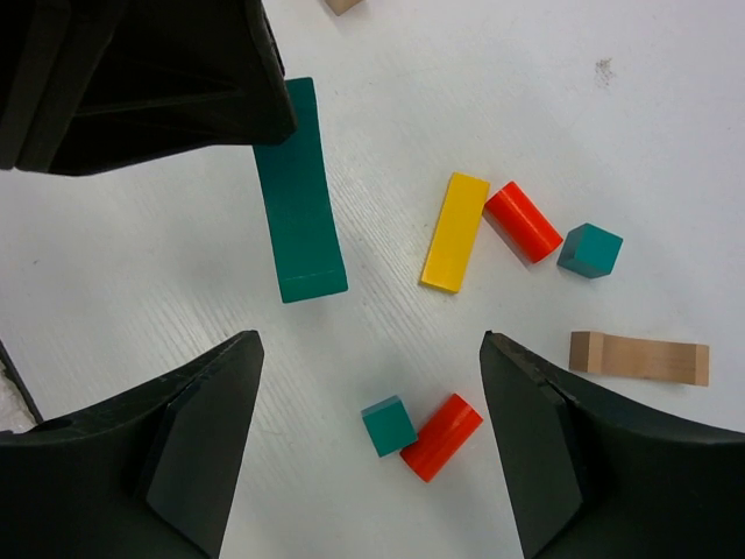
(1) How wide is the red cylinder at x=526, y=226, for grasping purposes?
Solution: 0.023 m
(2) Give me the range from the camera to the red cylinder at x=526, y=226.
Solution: 0.282 m
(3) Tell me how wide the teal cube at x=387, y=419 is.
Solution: 0.025 m
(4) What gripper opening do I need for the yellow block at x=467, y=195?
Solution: 0.024 m
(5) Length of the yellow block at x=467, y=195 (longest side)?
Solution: 0.074 m
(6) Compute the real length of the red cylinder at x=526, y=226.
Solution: 0.049 m
